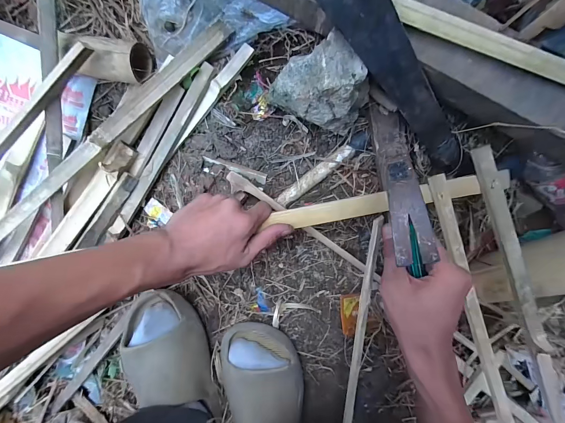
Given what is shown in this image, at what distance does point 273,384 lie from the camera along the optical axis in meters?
0.37

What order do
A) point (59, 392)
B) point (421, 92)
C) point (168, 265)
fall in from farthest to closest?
point (59, 392) → point (421, 92) → point (168, 265)

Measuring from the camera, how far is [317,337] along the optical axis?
0.42 m

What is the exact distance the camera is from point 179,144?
0.36 m

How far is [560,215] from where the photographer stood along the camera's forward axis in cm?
40.6

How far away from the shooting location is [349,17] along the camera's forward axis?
9.39 inches

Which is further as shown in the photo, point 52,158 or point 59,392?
point 59,392

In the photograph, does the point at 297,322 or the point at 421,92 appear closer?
the point at 421,92

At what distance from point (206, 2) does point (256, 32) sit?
2.48 inches

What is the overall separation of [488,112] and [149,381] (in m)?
0.52

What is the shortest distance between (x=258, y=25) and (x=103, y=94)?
0.22 meters

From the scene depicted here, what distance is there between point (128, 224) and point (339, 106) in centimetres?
32.0

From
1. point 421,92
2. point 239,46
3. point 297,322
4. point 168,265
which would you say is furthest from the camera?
point 297,322

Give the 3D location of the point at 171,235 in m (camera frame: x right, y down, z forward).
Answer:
(-0.110, 0.024, 0.275)

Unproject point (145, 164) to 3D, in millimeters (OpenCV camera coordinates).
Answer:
(-182, -62, 368)

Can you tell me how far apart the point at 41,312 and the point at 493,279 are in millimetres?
526

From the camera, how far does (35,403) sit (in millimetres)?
447

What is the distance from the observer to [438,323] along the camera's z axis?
9.81 inches

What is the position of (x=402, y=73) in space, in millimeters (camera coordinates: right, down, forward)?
(121, -139, 280)

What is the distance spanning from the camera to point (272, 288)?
0.41 meters

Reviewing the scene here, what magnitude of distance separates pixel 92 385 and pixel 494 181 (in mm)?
652

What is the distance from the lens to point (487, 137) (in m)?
0.39
